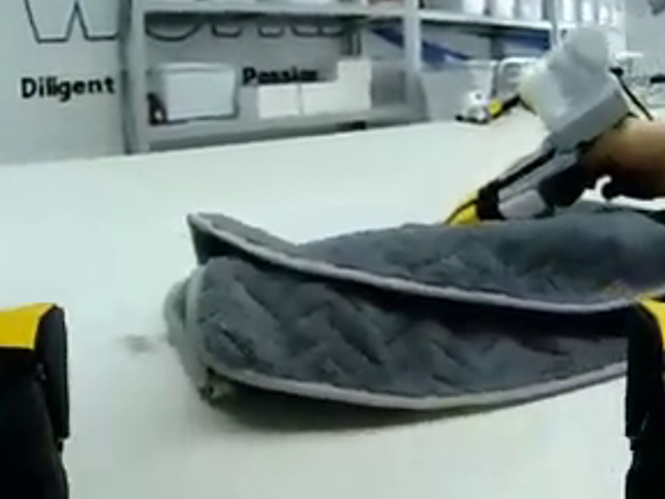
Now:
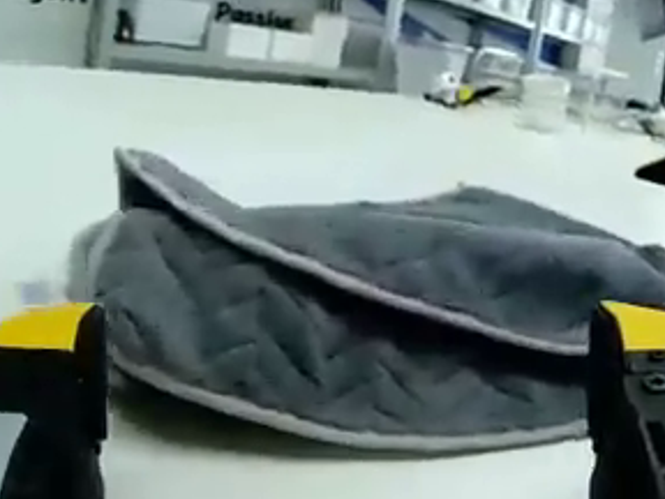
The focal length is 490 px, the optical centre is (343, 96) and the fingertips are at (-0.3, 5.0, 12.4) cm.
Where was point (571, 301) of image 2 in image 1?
[594, 266]
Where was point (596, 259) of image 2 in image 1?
[616, 228]
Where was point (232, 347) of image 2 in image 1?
[312, 347]
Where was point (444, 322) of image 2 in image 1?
[481, 302]
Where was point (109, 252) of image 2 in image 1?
[201, 293]
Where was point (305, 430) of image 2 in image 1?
[377, 401]
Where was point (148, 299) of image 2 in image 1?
[240, 321]
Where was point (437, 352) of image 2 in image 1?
[478, 326]
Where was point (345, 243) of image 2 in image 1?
[389, 254]
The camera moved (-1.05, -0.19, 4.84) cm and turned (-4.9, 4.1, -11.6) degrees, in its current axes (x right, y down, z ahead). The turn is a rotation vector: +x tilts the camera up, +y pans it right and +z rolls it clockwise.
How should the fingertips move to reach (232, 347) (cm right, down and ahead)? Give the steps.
Same point in image 1: (312, 347)
Lens distortion: noticeable, but triangulation still works here
Without the rotation = (312, 347) rotated by (4.9, -4.1, 11.6) degrees = (234, 284)
Shift in y = 284 − 347 = -63 px
Pixels from centre = 284 − 96 = 188 px
Depth = (focal length × move down − pixels from centre × move ahead) ÷ shift = (490 × (-0.19) − 188 × 4.84) ÷ (-63) = (-93.1 − 909.92) ÷ (-63) = -1003.02 ÷ (-63) = 15.9 cm
Right of the camera ≈ -4.1 cm
Down from the camera ≈ 9.2 cm
Offset = (right, down, depth) − fingertips = (-4.1, 9.2, 15.9) − (-0.3, 5.0, 12.4) = (-3.8, 4.2, 3.5) cm
Between the fingers? no
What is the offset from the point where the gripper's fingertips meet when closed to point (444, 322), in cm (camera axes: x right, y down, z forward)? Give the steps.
Same point in image 1: (481, 302)
Lens distortion: noticeable, but triangulation still works here
Without the rotation = (481, 302) rotated by (4.9, -4.1, 11.6) degrees = (402, 271)
Shift in y = 271 − 322 = -51 px
Pixels from centre = 271 − 96 = 175 px
Depth = (focal length × move down − pixels from centre × move ahead) ÷ shift = (490 × (-0.19) − 175 × 4.84) ÷ (-51) = (-93.1 − 847) ÷ (-51) = -940.1 ÷ (-51) = 18.4 cm
Right of the camera ≈ 4.2 cm
Down from the camera ≈ 9.3 cm
Offset = (right, down, depth) − fingertips = (4.2, 9.3, 18.4) − (-0.3, 5.0, 12.4) = (4.5, 4.3, 6.0) cm
Between the fingers? no
